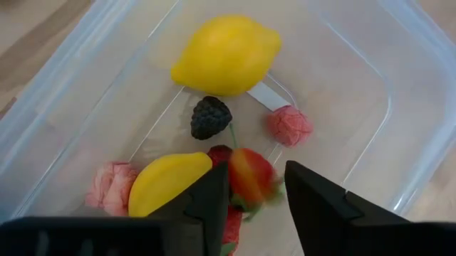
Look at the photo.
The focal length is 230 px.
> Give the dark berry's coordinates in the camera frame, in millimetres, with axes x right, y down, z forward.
(-11, -7, 137)
